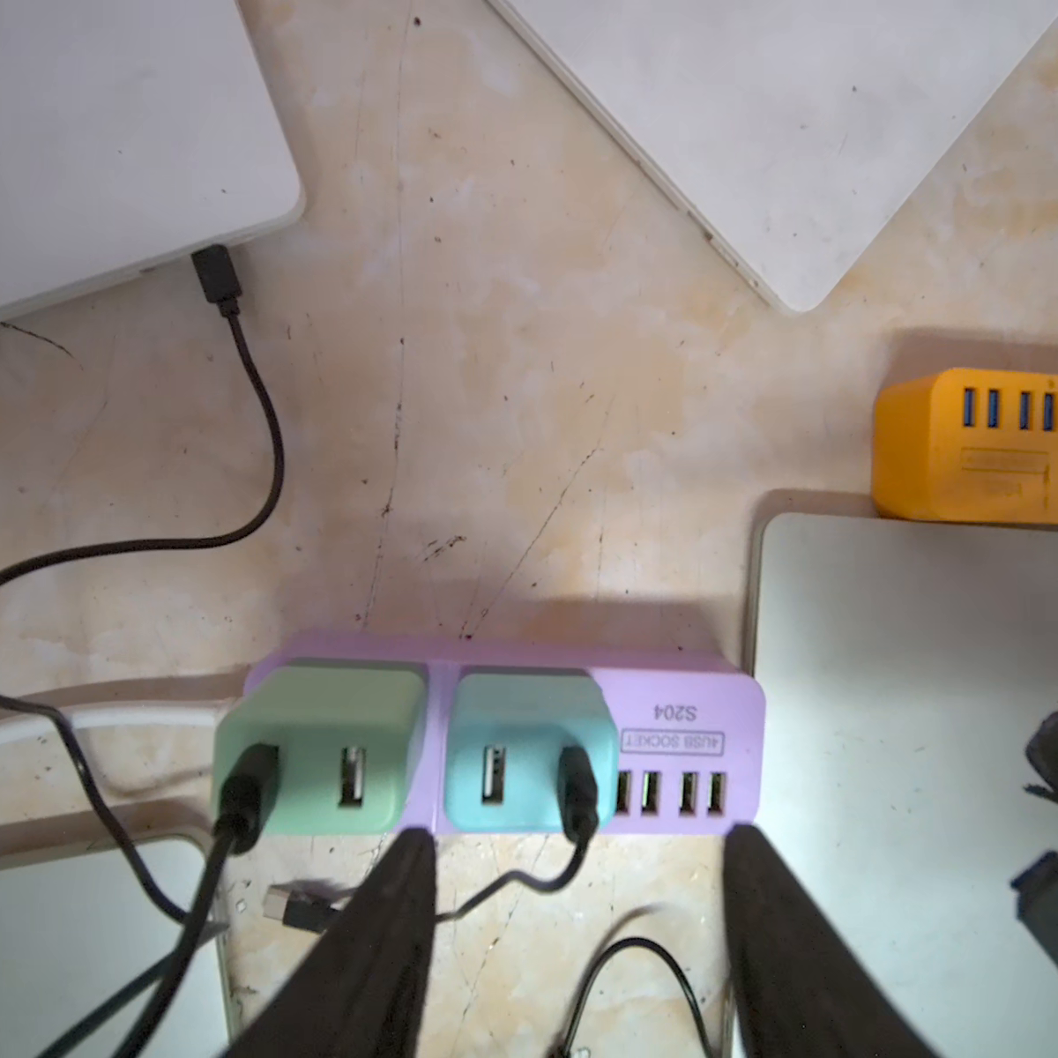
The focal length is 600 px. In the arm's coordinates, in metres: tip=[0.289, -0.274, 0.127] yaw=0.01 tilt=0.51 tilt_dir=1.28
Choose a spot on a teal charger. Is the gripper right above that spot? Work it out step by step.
Teal charger: pixel (527, 714)
Going straight down, the gripper lands at: (543, 764)
Gap right in the picture ≈ -0.004 m
Gap up in the picture ≈ 0.009 m
Picture right, in the arm's axes = (cos(yaw), sin(yaw)) = (cos(0.01), sin(0.01)) = (1.000, 0.010)
Picture up, in the arm's axes = (-sin(yaw), cos(yaw)) = (-0.010, 1.000)
Move = gap right × picture right + gap up × picture up = -0.004 × (1.000, 0.010) + 0.009 × (-0.010, 1.000) = (-0.004, 0.009) m
Goal = tip + move = (0.289, -0.274) + (-0.004, 0.009) = (0.285, -0.265) m
Length of the move = √((-0.004)² + 0.009²) = 0.010 m
Lined up (within 0.02 m)? 0.010 < 0.02, so yes
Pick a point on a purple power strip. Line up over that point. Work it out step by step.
Purple power strip: pixel (686, 703)
Going straight down, the gripper lands at: (543, 764)
Gap right in the picture ≈ 0.050 m
Gap up in the picture ≈ -0.001 m
Picture right, in the arm's axes = (cos(yaw), sin(yaw)) = (cos(0.01), sin(0.01)) = (1.000, 0.010)
Picture up, in the arm's axes = (-sin(yaw), cos(yaw)) = (-0.010, 1.000)
Move = gap right × picture right + gap up × picture up = 0.050 × (1.000, 0.010) + (-0.001) × (-0.010, 1.000) = (0.050, -0.001) m
Goal = tip + move = (0.289, -0.274) + (0.050, -0.001) = (0.339, -0.275) m
Length of the move = √(0.050² + (-0.001)²) = 0.050 m
Already lined up (within 0.02 m)? 0.050 ≥ 0.02, so no
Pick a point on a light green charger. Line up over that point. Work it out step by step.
Light green charger: pixel (339, 714)
Going straight down, the gripper lands at: (543, 764)
Gap right in the picture ≈ -0.045 m
Gap up in the picture ≈ 0.011 m
Picture right, in the arm's axes = (cos(yaw), sin(yaw)) = (cos(0.01), sin(0.01)) = (1.000, 0.010)
Picture up, in the arm's axes = (-sin(yaw), cos(yaw)) = (-0.010, 1.000)
Move = gap right × picture right + gap up × picture up = -0.045 × (1.000, 0.010) + 0.011 × (-0.010, 1.000) = (-0.045, 0.011) m
Goal = tip + move = (0.289, -0.274) + (-0.045, 0.011) = (0.244, -0.263) m
Length of the move = √((-0.045)² + 0.011²) = 0.046 m
Already lined up (within 0.02 m)? 0.046 ≥ 0.02, so no
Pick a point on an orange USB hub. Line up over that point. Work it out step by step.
Orange USB hub: pixel (992, 446)
Going straight down, the gripper lands at: (543, 764)
Gap right in the picture ≈ 0.159 m
Gap up in the picture ≈ 0.075 m
Picture right, in the arm's axes = (cos(yaw), sin(yaw)) = (cos(0.01), sin(0.01)) = (1.000, 0.010)
Picture up, in the arm's axes = (-sin(yaw), cos(yaw)) = (-0.010, 1.000)
Move = gap right × picture right + gap up × picture up = 0.159 × (1.000, 0.010) + 0.075 × (-0.010, 1.000) = (0.158, 0.077) m
Goal = tip + move = (0.289, -0.274) + (0.158, 0.077) = (0.447, -0.197) m
Length of the move = √(0.158² + 0.077²) = 0.176 m
Already lined up (within 0.02 m)? 0.176 ≥ 0.02, so no
